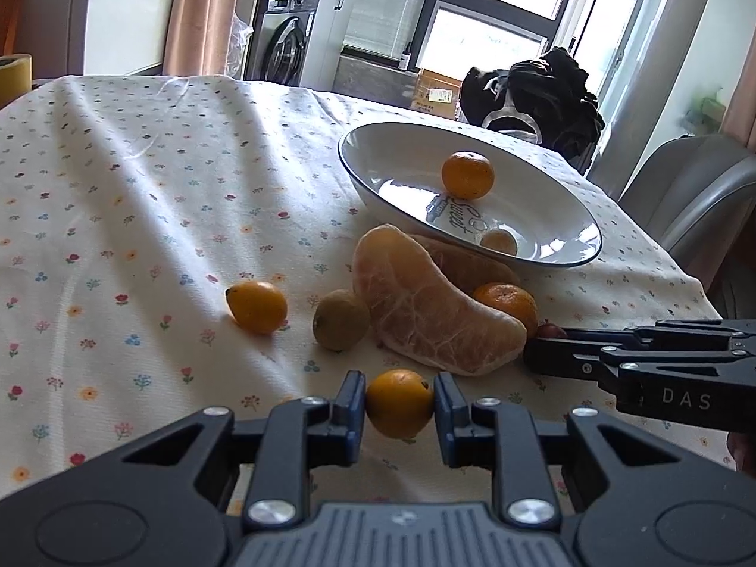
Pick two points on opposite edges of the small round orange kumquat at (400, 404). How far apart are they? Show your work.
True size ~ 2.2 cm
Opposite edges: (400, 368), (400, 439)
Size in the image = 439 - 368 = 71 px
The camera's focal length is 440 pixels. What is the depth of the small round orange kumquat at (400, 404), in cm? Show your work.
Depth = focal length * true size / size in the image = 440 * 2.2 / 71 = 13.6 cm
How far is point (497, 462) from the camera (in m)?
0.075
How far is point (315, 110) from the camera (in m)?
0.466
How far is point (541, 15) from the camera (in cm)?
233.0
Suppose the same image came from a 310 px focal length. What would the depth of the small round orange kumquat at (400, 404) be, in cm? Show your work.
Depth = focal length * true size / size in the image = 310 * 2.2 / 71 = 9.6 cm
